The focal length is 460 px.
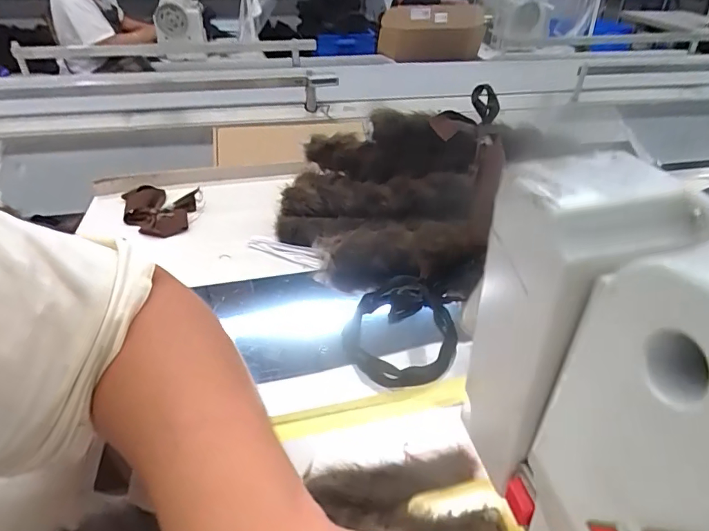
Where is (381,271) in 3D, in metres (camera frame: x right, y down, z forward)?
(0.030, 0.006, 0.494)

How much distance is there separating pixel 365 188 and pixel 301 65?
106.9 cm

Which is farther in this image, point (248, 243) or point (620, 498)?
point (248, 243)

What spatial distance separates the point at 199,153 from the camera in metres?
1.023

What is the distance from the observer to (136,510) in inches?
11.53

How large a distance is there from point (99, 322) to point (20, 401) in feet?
0.184

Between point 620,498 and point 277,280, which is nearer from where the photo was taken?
point 620,498

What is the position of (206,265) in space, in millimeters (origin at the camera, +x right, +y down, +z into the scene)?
(-182, -1, 576)

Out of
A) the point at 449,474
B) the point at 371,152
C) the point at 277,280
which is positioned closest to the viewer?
the point at 449,474

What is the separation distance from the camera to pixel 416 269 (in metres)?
0.484

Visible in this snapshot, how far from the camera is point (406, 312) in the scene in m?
0.460

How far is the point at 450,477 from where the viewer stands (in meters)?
0.302

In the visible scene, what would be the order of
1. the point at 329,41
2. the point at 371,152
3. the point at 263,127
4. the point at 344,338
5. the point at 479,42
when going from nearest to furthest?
the point at 344,338 → the point at 371,152 → the point at 263,127 → the point at 479,42 → the point at 329,41

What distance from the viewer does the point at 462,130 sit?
0.527 metres

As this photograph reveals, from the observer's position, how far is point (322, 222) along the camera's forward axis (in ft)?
1.848

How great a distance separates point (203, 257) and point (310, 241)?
0.140 metres

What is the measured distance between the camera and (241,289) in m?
0.500

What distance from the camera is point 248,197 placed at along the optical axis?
70.0cm

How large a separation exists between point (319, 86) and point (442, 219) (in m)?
0.674

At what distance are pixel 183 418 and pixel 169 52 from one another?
1.890 meters

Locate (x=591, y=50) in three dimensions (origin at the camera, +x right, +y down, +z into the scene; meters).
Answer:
(0.853, -0.775, 1.607)

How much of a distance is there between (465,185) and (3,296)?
1.370 ft

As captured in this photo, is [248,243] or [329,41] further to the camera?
[329,41]
